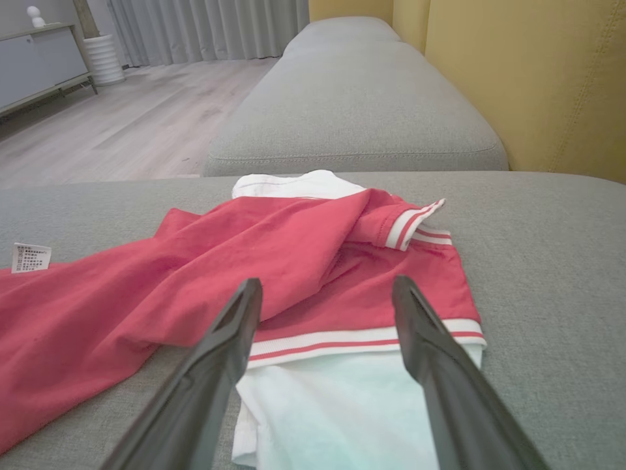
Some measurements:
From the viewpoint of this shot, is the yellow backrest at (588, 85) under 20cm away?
no
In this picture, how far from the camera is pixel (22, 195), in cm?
about 43.5cm
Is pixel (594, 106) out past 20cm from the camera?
yes
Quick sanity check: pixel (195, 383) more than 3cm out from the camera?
yes
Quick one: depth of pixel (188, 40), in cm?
about 337.2cm
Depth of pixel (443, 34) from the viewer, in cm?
about 108.7cm
